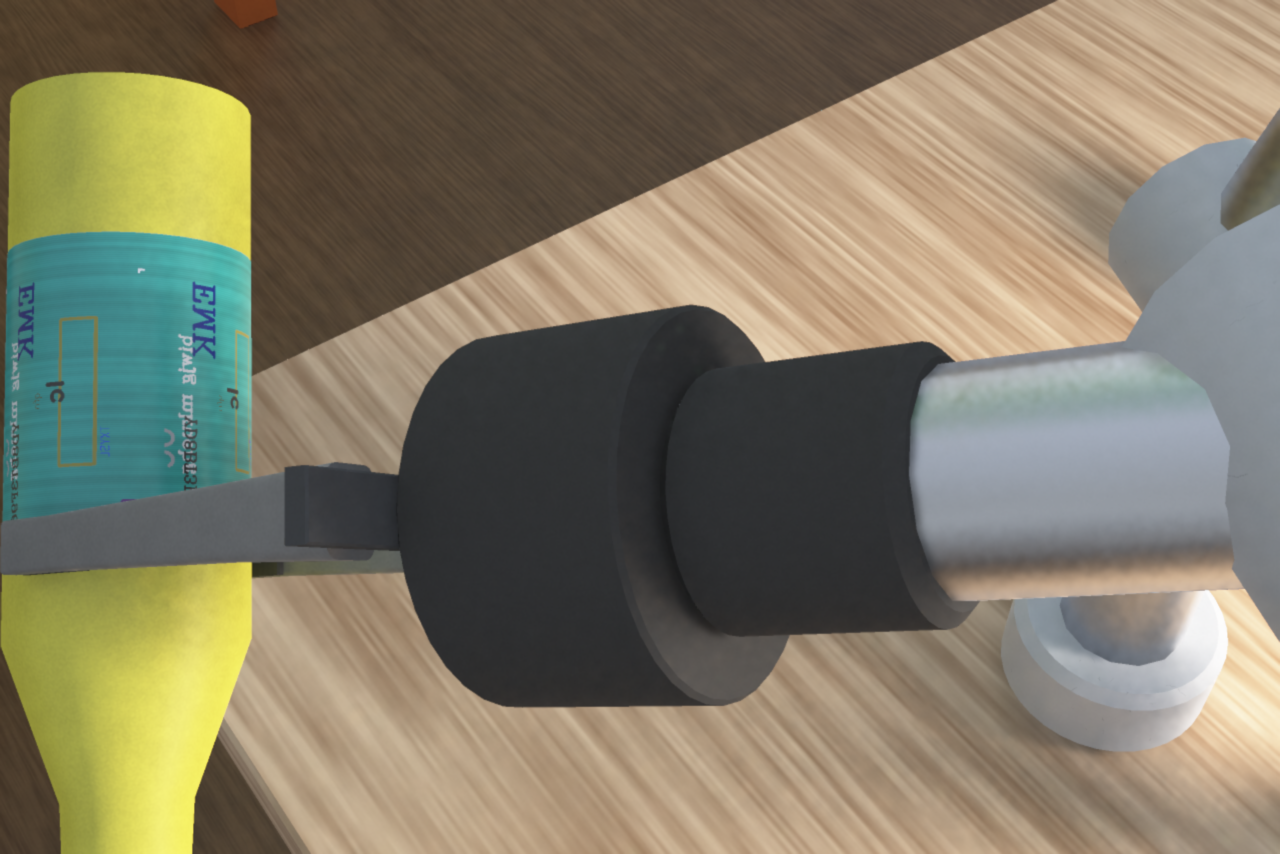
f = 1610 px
How far is pixel (290, 208) from pixel (79, 460) (cm)? Reply in plain English.
Just about 156.7cm.
What depth does the camera see pixel (121, 357) at (cm)? Reply in plain English.
Its depth is about 38.4cm.
the depth at pixel (88, 842) (cm)? Reply in plain English.
Looks like 38.3cm.
